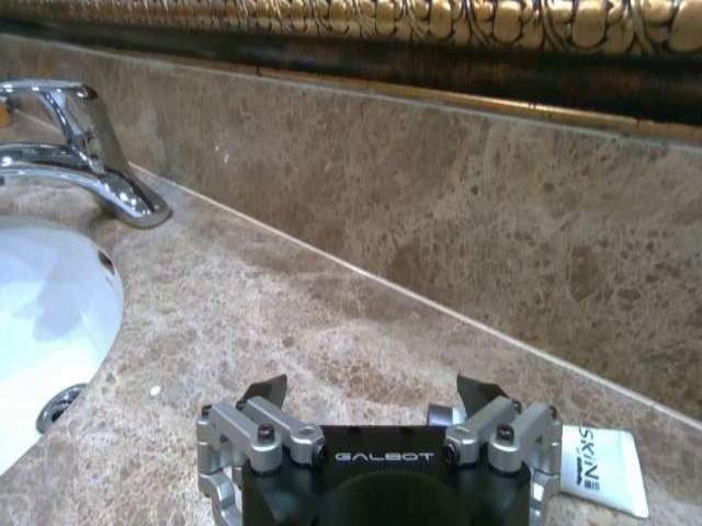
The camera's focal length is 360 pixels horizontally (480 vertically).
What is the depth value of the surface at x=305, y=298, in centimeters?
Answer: About 32.1 cm
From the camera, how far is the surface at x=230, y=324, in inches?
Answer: About 11.9 in
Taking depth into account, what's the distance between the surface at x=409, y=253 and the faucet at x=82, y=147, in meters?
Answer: About 0.385 m
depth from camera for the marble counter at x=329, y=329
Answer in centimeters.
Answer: About 29.3 cm
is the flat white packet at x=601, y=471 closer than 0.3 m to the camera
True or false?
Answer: True
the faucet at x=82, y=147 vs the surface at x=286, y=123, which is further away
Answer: The faucet at x=82, y=147
